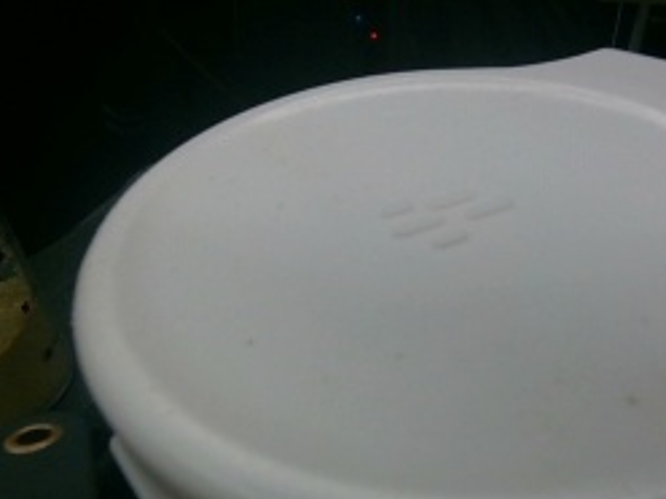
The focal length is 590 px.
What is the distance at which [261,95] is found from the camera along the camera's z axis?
179.2 cm

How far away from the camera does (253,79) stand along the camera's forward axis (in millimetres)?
1757

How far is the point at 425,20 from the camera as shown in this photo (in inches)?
65.19

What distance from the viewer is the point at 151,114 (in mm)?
1635

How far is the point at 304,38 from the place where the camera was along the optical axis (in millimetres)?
1796

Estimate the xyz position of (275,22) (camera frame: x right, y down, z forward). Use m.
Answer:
(-0.162, -0.651, 1.718)

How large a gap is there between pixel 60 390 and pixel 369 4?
1721 millimetres

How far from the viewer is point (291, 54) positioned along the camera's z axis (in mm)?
1789

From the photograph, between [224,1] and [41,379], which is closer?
[41,379]

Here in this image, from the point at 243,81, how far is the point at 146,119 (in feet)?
0.98

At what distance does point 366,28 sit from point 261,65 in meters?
0.35

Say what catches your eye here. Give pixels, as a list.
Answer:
- white lid (473, 317)

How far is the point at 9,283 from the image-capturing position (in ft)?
0.74

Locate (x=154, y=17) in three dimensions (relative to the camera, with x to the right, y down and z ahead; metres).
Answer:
(-0.446, -0.584, 1.524)

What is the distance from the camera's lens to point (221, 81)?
170.2 centimetres

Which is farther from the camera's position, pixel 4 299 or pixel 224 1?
pixel 224 1

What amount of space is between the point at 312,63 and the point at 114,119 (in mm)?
621
